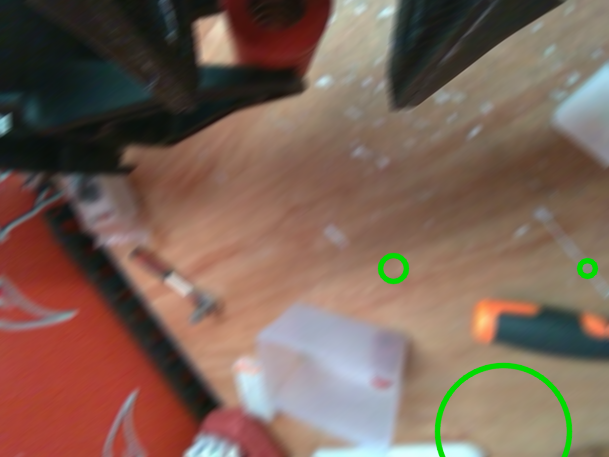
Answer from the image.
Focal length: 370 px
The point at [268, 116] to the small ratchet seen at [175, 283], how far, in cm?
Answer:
approximately 28.6 centimeters
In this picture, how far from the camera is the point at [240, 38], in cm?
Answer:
approximately 9.9 centimeters
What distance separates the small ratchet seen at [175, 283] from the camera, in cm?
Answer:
approximately 51.4 centimeters
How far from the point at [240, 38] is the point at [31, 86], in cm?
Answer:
approximately 6.3 centimeters
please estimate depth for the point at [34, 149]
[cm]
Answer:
approximately 13.0 centimeters
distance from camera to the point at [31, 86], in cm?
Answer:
approximately 10.7 centimeters
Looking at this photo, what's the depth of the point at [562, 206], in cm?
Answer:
approximately 26.2 centimeters
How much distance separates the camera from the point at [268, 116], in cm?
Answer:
approximately 34.6 centimeters
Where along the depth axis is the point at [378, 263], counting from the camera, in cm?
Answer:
approximately 35.7 centimeters
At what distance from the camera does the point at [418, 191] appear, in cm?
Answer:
approximately 30.8 centimeters
